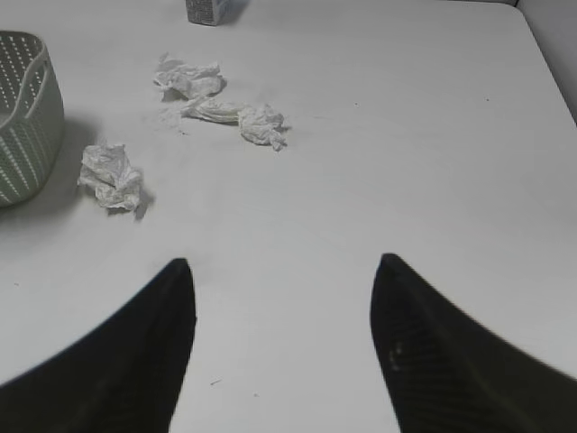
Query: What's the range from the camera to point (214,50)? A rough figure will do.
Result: 0.55 metres
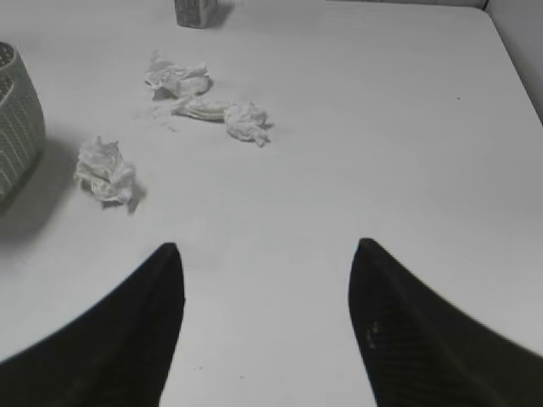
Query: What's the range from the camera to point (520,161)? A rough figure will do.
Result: 0.44 metres
